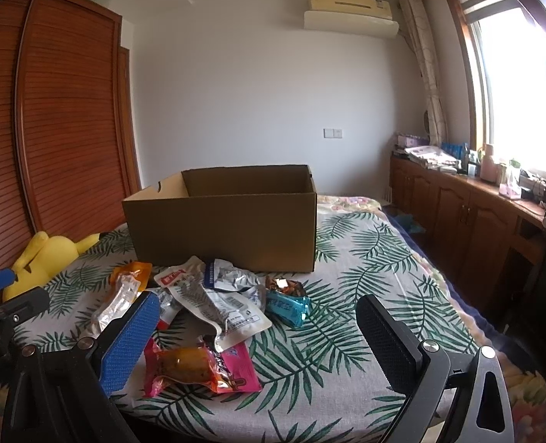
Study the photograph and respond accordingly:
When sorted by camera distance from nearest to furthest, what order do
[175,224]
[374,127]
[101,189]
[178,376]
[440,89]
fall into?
[178,376] < [175,224] < [101,189] < [440,89] < [374,127]

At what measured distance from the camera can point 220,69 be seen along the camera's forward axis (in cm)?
179.5

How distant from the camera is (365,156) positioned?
207.8 cm

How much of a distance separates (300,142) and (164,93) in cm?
138.8

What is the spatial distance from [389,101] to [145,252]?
2329 mm

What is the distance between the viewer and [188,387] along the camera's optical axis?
0.554 feet

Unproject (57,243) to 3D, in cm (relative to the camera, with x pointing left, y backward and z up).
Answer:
(71.4, -54.4, -6.9)

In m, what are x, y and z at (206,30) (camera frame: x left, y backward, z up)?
(0.583, -1.628, 1.803)

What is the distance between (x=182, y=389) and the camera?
16.7 centimetres

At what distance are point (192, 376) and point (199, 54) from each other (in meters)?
2.38

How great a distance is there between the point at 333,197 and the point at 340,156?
31.36 inches

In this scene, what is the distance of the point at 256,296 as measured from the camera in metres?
0.27

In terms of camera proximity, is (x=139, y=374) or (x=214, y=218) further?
(x=214, y=218)

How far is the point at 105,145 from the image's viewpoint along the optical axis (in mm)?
1001

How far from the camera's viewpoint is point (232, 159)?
6.974 feet

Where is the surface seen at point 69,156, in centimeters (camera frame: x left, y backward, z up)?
(89.8, -73.7, 29.8)

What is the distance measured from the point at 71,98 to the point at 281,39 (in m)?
1.77

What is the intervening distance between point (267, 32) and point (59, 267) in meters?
2.27

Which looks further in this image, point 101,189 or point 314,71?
point 314,71

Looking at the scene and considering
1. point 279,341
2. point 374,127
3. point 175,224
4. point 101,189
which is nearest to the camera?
point 279,341

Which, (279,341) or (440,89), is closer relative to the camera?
(279,341)

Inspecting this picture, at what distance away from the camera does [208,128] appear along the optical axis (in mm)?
2012

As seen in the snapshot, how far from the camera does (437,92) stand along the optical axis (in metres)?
1.42
